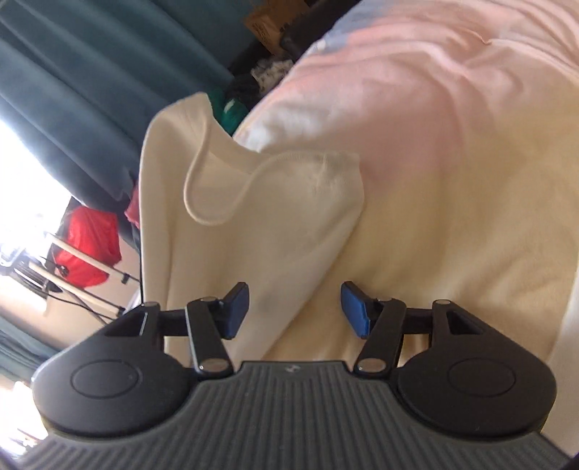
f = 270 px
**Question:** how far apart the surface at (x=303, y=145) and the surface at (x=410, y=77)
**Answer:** Roughly 11.3 centimetres.

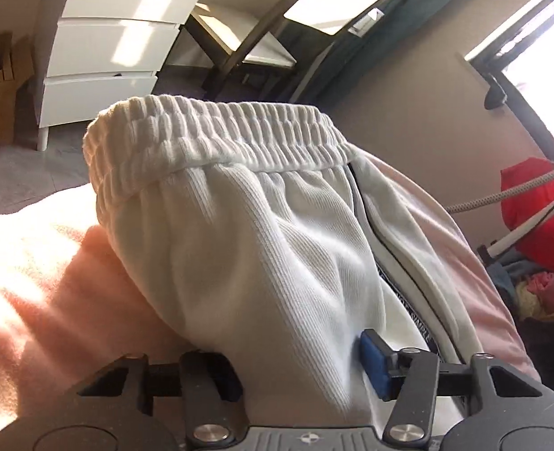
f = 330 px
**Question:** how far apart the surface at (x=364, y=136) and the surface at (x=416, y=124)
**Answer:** Roughly 28.1 centimetres.

